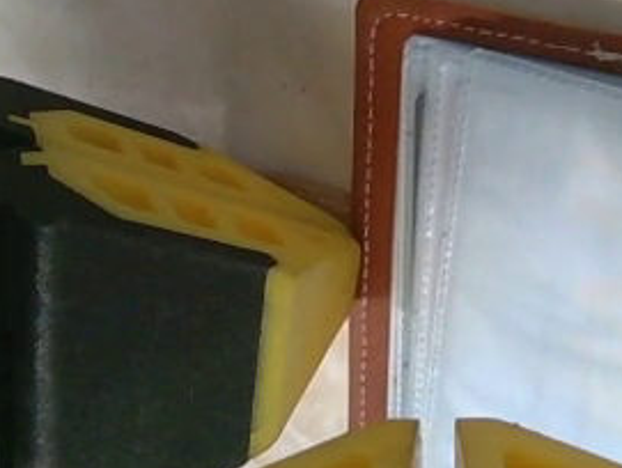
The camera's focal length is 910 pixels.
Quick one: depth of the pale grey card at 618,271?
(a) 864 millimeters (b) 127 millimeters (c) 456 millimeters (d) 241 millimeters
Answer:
b
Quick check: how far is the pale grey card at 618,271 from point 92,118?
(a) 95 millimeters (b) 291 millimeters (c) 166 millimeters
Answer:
a
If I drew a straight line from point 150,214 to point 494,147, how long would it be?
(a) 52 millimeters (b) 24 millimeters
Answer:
a
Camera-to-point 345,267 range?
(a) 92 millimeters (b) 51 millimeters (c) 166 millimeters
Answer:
c
